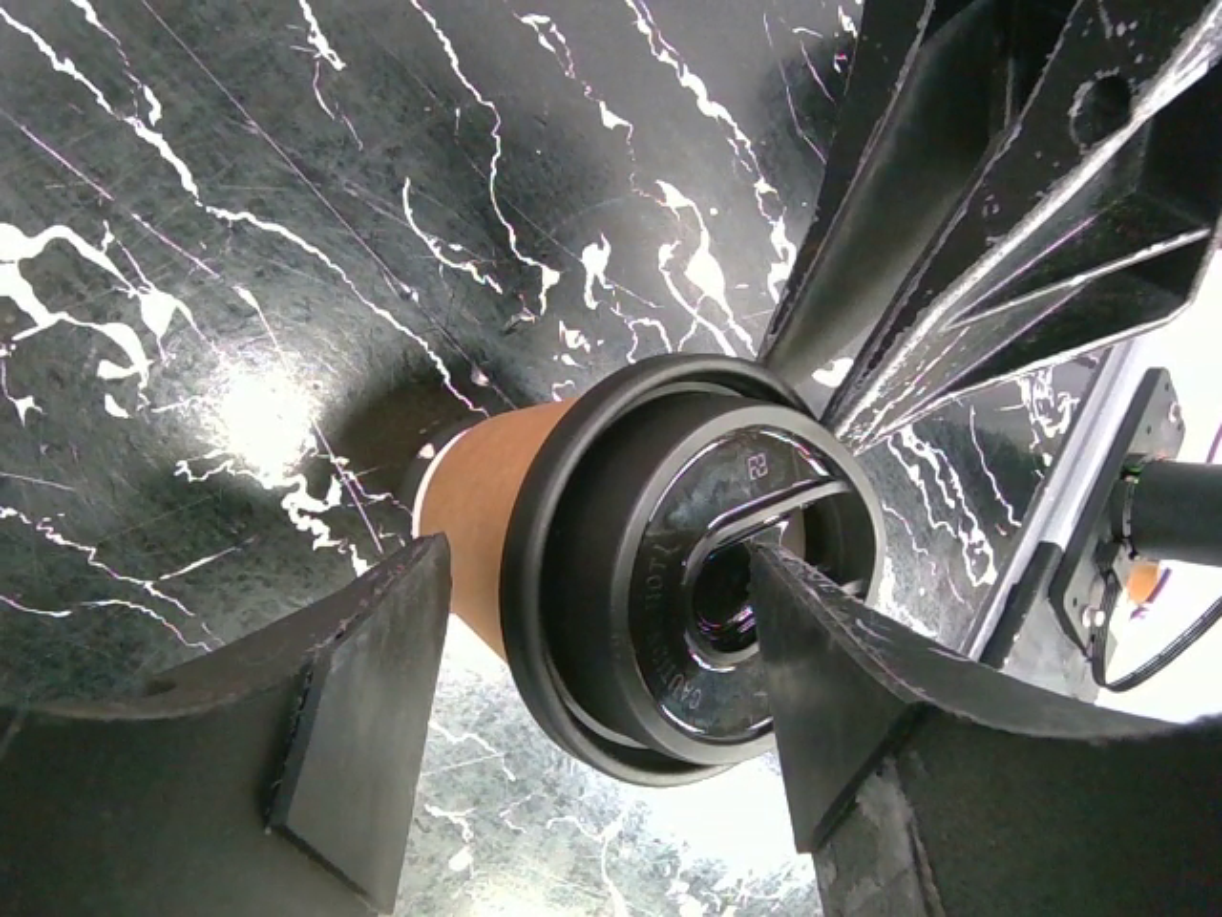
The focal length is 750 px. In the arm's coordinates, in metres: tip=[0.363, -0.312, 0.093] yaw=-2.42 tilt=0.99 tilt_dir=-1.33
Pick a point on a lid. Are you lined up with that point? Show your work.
Lid: at (631, 575)
Where the gripper would land if lowered vertically: (604, 562)
Error right in the picture ≈ -0.009 m, after correcting for the viewing angle (in raw pixels, the point is right of the landing spot)
Error up in the picture ≈ 0.002 m
Picture right, in the arm's axes = (cos(yaw), sin(yaw)) = (cos(-2.42), sin(-2.42)) = (-0.751, -0.661)
Picture up, in the arm's axes = (-sin(yaw), cos(yaw)) = (0.661, -0.751)
Move = error right × picture right + error up × picture up = -0.009 × (-0.751, -0.661) + 0.002 × (0.661, -0.751) = (0.008, 0.004) m
Goal = tip + move = (0.363, -0.312) + (0.008, 0.004) = (0.371, -0.308) m
Distance to move = √(0.008² + 0.004²) = 0.009 m
Lined up (within 0.02 m)? 0.009 < 0.02, so yes
